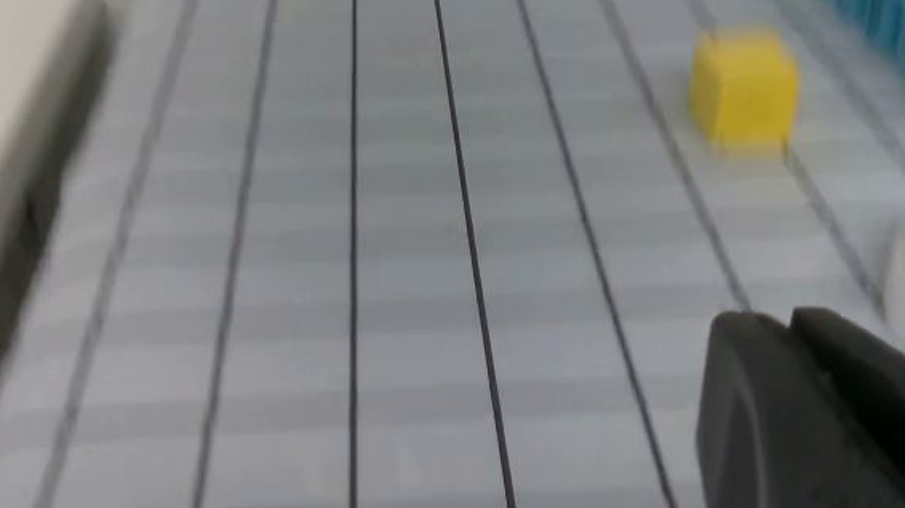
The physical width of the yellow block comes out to five centimetres.
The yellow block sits forty-six centimetres from the camera.
